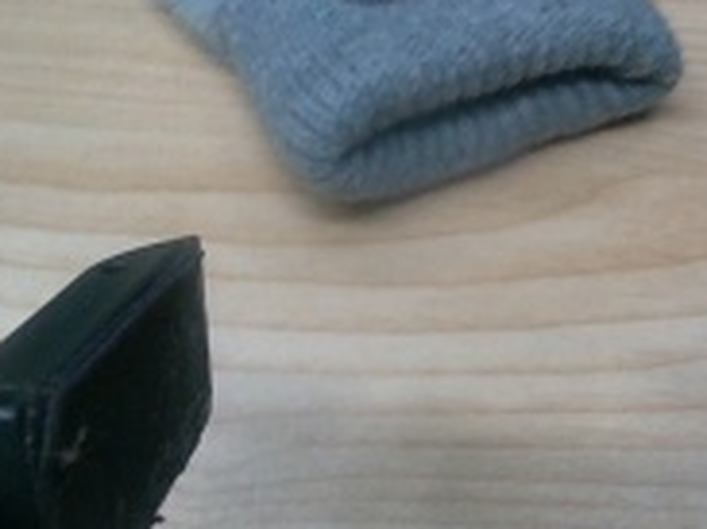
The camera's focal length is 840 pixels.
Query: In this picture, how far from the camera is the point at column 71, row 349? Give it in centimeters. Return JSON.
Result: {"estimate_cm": 7.4}
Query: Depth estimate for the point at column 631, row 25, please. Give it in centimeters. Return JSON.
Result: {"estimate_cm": 15.8}
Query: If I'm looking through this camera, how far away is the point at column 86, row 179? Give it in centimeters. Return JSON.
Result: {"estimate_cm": 18.2}
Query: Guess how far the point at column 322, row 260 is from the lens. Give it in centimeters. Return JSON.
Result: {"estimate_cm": 15.9}
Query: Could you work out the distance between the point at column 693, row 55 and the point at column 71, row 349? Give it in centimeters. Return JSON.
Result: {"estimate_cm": 16.6}
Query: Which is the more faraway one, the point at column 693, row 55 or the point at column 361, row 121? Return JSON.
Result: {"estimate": "point at column 693, row 55"}
